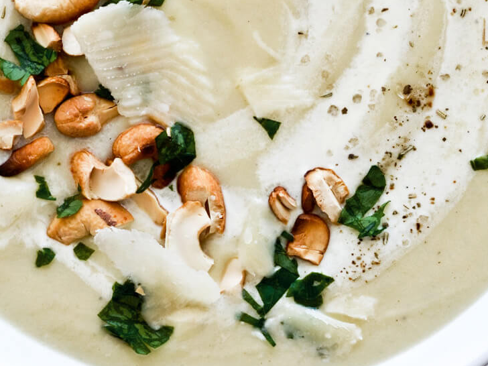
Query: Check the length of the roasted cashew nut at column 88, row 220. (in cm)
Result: 2 centimeters.
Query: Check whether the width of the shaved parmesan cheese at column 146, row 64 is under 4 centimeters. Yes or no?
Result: Yes.
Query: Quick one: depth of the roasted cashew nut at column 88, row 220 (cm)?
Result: 34 centimeters.
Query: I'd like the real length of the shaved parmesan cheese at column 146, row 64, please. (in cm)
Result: 4 centimeters.
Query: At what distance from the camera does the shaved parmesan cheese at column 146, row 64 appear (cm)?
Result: 34 centimeters.
